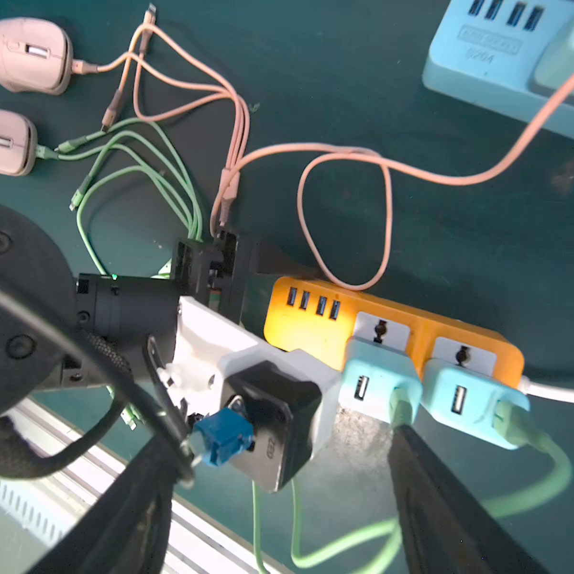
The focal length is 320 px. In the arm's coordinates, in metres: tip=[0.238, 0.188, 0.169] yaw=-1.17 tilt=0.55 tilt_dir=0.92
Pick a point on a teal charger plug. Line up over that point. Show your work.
Teal charger plug: pixel (461, 399)
Where the gripper would land: (338, 341)
Error right in the picture ≈ 0.070 m
Error up in the picture ≈ -0.011 m
Picture right, in the arm's axes = (cos(yaw), sin(yaw)) = (cos(-1.17), sin(-1.17)) = (0.390, -0.921)
Picture up, in the arm's axes = (-sin(yaw), cos(yaw)) = (0.921, 0.390)
Move = error right * picture right + error up * picture up = 0.070 * (0.390, -0.921) + (-0.011) * (0.921, 0.390) = (0.017, -0.069) m
Target = tip + move = (0.238, 0.188) + (0.017, -0.069) = (0.255, 0.119) m
Distance to move = sqrt(0.017^2 + (-0.069)^2) = 0.071 m
Already lined up (within 0.02 m)? 0.071 >= 0.02, so no
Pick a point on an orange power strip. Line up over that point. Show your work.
Orange power strip: pixel (318, 314)
Where the gripper would land: (338, 341)
Error right in the picture ≈ -0.007 m
Error up in the picture ≈ 0.025 m
Picture right, in the arm's axes = (cos(yaw), sin(yaw)) = (cos(-1.17), sin(-1.17)) = (0.390, -0.921)
Picture up, in the arm's axes = (-sin(yaw), cos(yaw)) = (0.921, 0.390)
Move = error right * picture right + error up * picture up = -0.007 * (0.390, -0.921) + 0.025 * (0.921, 0.390) = (0.020, 0.016) m
Target = tip + move = (0.238, 0.188) + (0.020, 0.016) = (0.258, 0.204) m
Distance to move = sqrt(0.020^2 + 0.016^2) = 0.026 m
Already lined up (within 0.02 m)? 0.026 >= 0.02, so no
